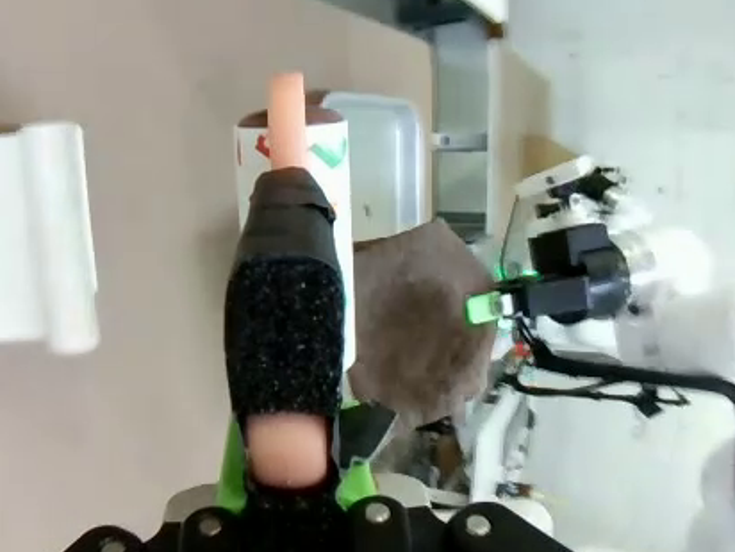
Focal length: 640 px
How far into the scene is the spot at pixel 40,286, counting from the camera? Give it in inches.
10.9
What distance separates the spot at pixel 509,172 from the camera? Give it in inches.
87.7
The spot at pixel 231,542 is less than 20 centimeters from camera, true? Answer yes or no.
yes
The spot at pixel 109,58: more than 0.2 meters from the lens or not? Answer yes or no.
yes
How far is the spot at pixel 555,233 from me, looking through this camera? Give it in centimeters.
53.9
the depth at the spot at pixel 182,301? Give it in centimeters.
49.0
